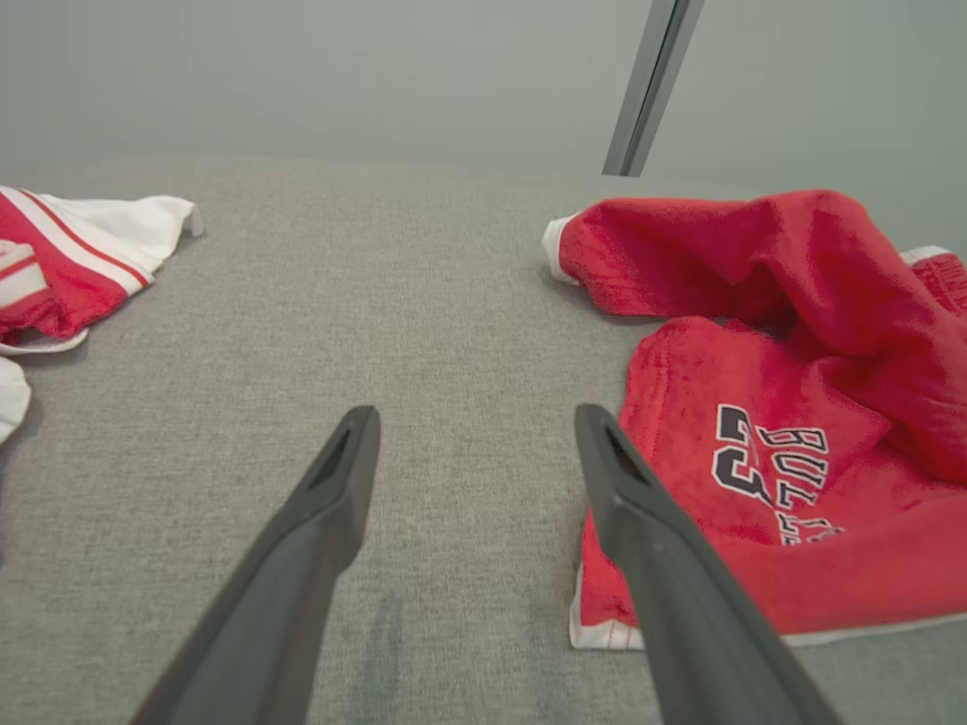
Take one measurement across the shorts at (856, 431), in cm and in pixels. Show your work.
Real size ≈ 16.0 cm
Edges: (811, 191), (893, 625)
Size in pixels = sqrt((893 - 811)^2 + (625 - 191)^2) = 442 px
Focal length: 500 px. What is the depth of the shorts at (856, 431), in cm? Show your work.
Depth = focal length * real size / size in pixels = 500 * 16.0 / 442 = 18.1 cm
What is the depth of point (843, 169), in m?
0.77
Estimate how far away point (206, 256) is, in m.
0.27
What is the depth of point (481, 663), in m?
0.15
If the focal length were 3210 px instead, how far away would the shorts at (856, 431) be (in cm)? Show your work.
Depth = focal length * real size / size in pixels = 3210 * 16.0 / 442 = 116.2 cm
